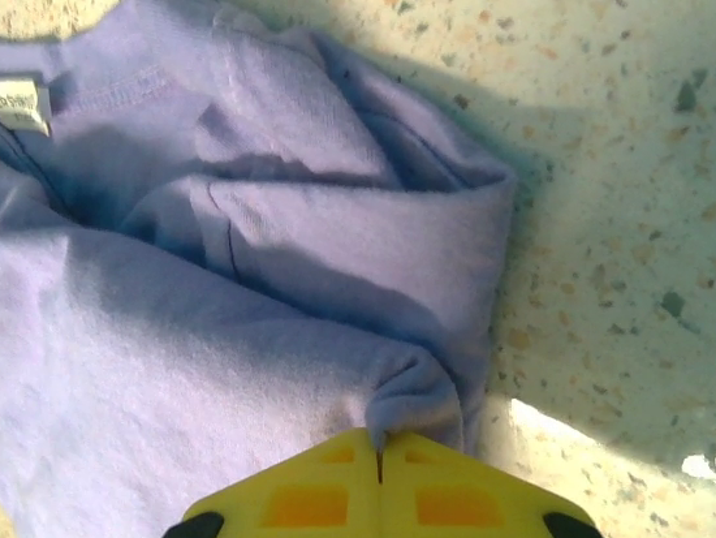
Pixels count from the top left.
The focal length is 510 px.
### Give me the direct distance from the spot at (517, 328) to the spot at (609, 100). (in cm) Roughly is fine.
4 centimeters.

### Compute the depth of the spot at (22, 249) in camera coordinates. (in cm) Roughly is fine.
14 centimeters.

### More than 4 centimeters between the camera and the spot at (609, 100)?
Yes.

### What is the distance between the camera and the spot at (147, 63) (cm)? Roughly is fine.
13 centimeters.

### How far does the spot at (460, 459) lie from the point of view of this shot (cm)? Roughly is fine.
8 centimeters.

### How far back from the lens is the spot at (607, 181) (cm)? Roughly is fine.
8 centimeters.

